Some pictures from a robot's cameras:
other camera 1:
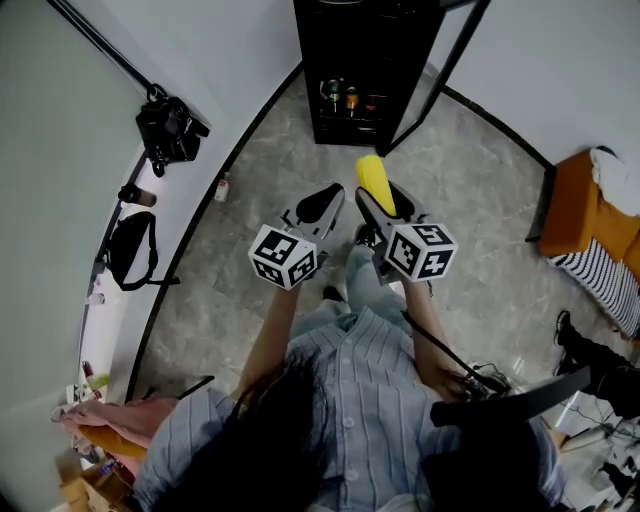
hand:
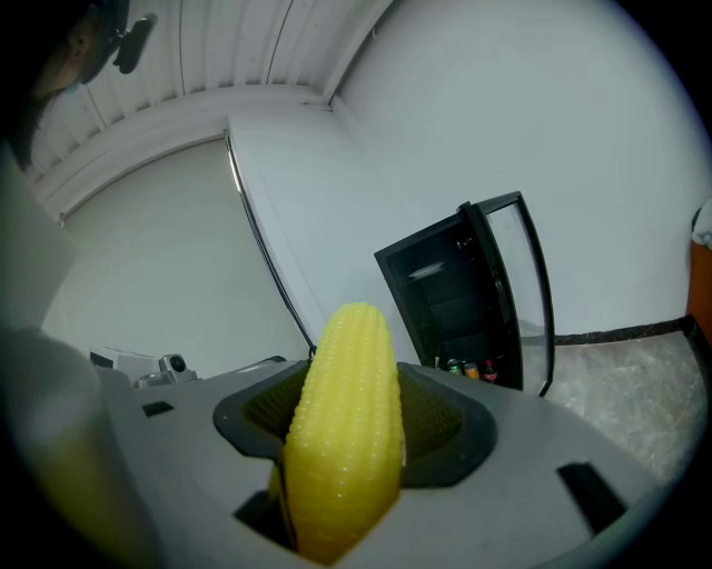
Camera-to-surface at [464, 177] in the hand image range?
approximately 0.853 meters
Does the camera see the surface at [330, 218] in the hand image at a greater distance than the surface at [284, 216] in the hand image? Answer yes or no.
yes
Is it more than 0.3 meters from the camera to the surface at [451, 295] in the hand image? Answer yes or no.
yes
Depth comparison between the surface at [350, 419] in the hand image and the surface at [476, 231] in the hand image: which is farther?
the surface at [476, 231] in the hand image
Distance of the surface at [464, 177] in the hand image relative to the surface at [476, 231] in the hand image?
approximately 0.731 meters
